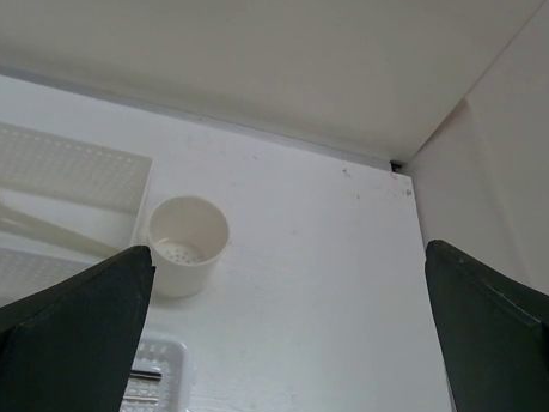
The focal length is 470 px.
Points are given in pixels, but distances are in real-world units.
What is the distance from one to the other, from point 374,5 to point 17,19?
15.90 inches

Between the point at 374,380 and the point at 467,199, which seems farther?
the point at 467,199

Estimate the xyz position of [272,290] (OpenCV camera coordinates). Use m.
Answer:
(-0.002, 0.093, 0.526)

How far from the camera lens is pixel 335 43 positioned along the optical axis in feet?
1.82

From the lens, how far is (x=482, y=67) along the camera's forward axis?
1.877 feet

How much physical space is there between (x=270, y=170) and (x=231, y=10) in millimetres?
202

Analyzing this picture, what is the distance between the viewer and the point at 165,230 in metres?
0.49

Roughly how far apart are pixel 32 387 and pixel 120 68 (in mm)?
570

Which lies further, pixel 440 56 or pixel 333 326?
pixel 440 56

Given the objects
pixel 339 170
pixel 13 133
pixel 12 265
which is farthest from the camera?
pixel 339 170

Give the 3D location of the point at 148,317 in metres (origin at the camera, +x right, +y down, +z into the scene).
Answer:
(-0.121, 0.108, 0.469)

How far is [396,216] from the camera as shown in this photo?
648mm

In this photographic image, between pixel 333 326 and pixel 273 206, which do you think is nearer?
pixel 333 326

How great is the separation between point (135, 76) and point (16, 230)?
0.796 ft

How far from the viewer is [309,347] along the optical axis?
1.648 feet

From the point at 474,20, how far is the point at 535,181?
0.640ft

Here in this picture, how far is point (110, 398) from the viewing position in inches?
4.71

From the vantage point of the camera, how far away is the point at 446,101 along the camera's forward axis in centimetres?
62.3

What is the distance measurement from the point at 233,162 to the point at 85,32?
229 mm

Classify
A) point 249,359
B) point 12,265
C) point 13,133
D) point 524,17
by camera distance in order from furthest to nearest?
point 524,17, point 249,359, point 13,133, point 12,265

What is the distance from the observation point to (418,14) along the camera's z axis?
515mm

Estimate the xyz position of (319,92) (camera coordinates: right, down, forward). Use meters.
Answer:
(0.061, -0.150, 0.620)

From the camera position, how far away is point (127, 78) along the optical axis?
0.61m
